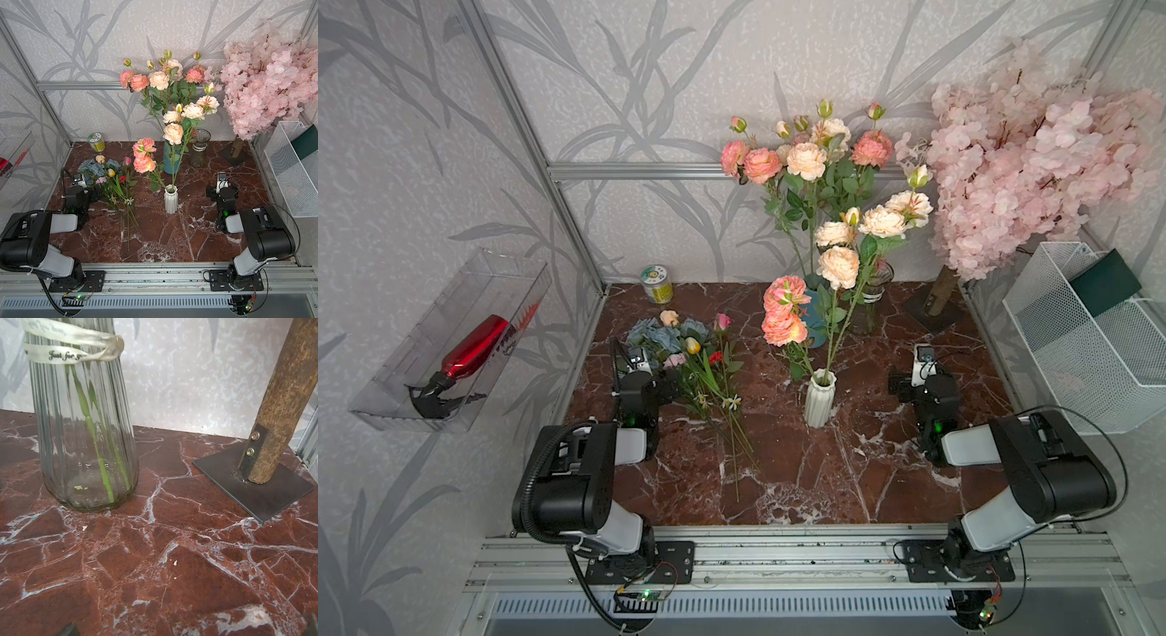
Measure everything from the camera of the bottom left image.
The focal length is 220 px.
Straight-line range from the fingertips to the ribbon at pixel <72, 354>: 18.7 cm.
